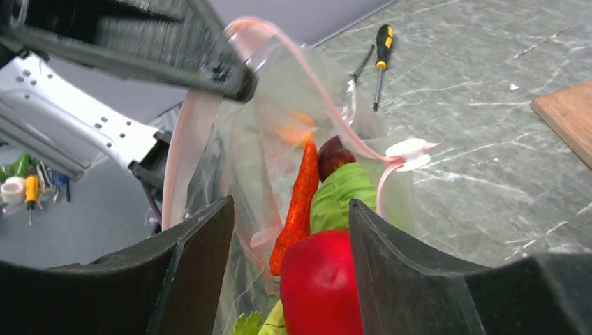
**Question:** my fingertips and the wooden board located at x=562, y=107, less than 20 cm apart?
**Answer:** No.

